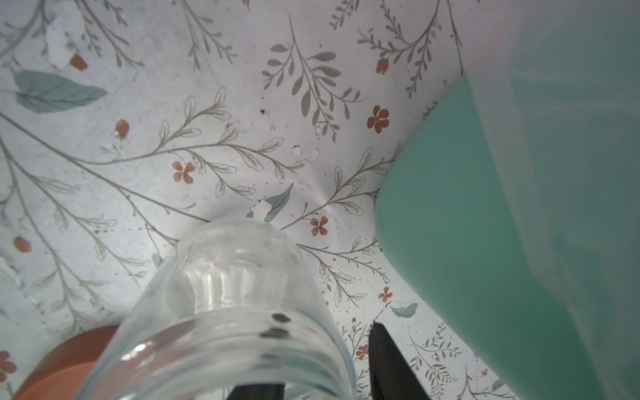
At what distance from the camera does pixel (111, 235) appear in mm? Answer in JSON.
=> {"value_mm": 135}
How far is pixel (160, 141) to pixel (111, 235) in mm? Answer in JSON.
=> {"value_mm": 54}
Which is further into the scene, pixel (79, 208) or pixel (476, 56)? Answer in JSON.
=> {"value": "pixel (476, 56)"}
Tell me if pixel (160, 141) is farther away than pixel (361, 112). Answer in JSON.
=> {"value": false}
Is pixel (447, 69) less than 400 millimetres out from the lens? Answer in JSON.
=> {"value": true}
